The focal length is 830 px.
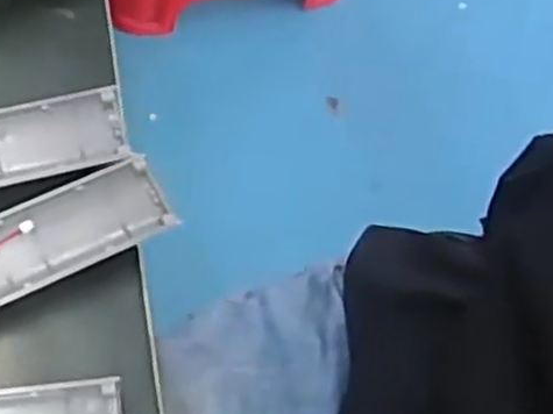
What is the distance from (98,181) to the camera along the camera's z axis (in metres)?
0.34

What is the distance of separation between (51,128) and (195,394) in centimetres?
19.5

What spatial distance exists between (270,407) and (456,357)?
4.07 inches

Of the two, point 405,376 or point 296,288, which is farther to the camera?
point 296,288

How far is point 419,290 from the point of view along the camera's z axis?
0.48 m

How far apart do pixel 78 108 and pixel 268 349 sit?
8.54 inches

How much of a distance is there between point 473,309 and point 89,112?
0.765 ft

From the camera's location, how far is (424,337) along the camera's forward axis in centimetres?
46.4

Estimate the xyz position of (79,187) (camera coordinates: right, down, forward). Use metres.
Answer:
(-0.081, -0.007, 0.333)

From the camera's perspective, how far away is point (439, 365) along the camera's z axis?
0.46 m

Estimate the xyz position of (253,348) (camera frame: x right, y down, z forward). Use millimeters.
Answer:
(-17, 83, 509)

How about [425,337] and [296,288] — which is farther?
[296,288]

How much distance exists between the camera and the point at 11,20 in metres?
0.38

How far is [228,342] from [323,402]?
6.4 cm

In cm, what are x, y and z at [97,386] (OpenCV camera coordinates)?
(-6.8, 6.7, 31.1)

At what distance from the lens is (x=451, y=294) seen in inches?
18.82

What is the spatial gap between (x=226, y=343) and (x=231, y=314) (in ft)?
0.10

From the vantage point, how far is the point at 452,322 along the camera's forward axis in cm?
46.7

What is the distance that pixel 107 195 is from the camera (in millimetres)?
342

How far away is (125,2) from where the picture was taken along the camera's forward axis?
116.8cm
